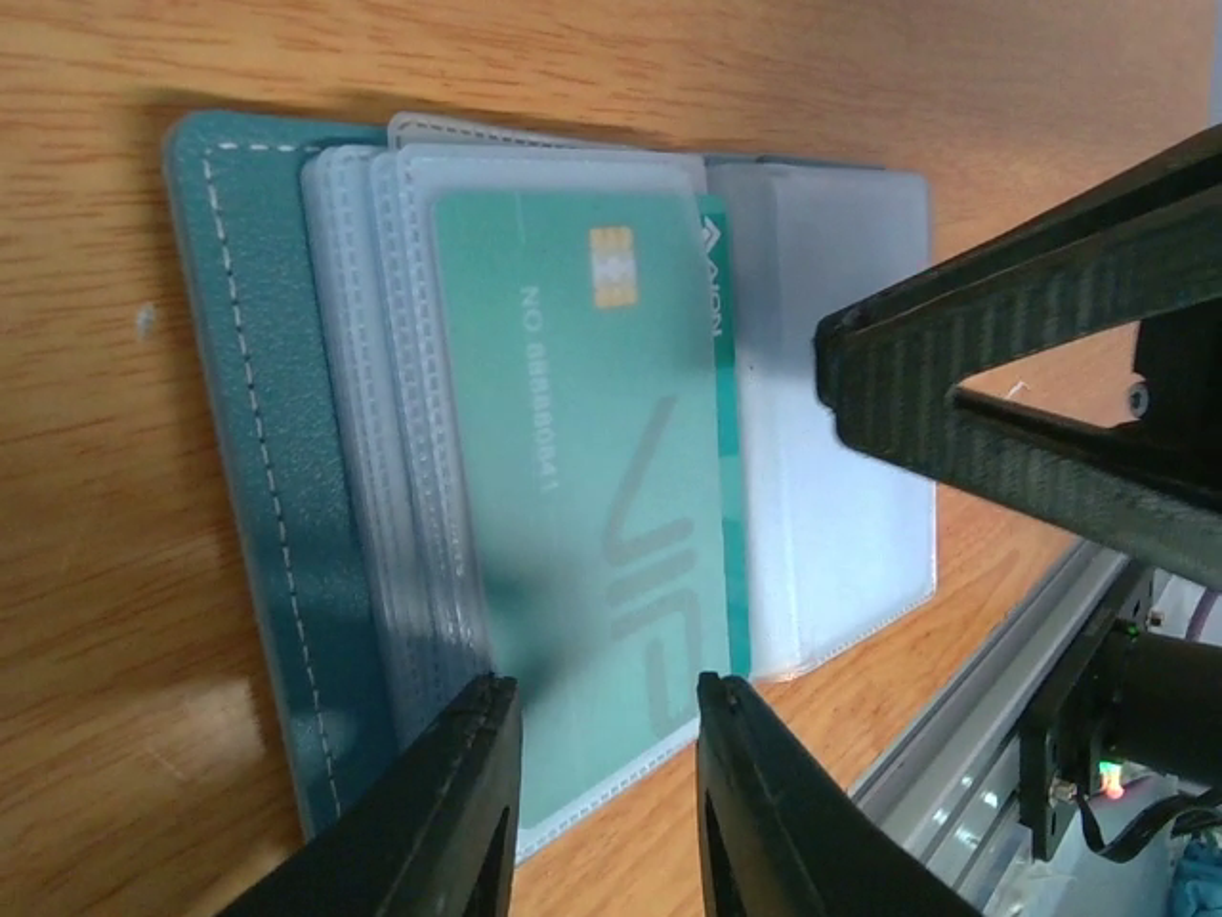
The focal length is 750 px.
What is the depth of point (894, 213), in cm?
15.4
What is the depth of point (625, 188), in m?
0.105
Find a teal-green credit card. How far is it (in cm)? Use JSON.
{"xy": [575, 291], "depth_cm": 10.0}
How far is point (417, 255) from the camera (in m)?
0.085
